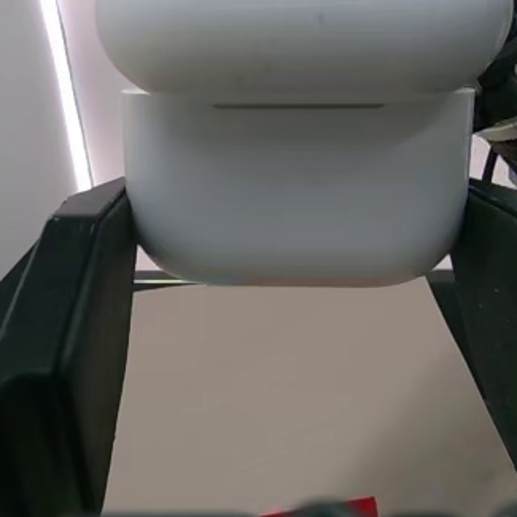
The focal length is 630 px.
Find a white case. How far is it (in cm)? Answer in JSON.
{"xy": [296, 123], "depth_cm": 8.5}
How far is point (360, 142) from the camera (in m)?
0.085
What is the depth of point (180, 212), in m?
0.090
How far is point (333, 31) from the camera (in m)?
0.070
